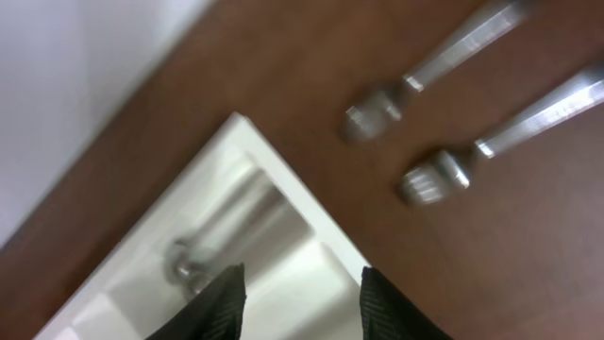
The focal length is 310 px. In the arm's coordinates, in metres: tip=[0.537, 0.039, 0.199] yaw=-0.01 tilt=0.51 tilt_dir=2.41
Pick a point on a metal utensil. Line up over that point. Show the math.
Metal utensil: pixel (439, 176)
Going straight down, the gripper lands at: (385, 188)
Offset right in the image ~ 0.044 m
Offset up in the image ~ 0.013 m
Image right, in the arm's axes = (cos(yaw), sin(yaw)) = (cos(-0.01), sin(-0.01)) = (1.000, -0.010)
Image up, in the arm's axes = (-sin(yaw), cos(yaw)) = (0.010, 1.000)
Move = offset right * image right + offset up * image up = 0.044 * (1.000, -0.010) + 0.013 * (0.010, 1.000) = (0.044, 0.013) m
Target = tip + move = (0.537, 0.039) + (0.044, 0.013) = (0.581, 0.052) m
Distance to move = sqrt(0.044**2 + 0.013**2) = 0.046 m
Lined up to begin with (within 0.02 m)? 0.046 >= 0.02, so no
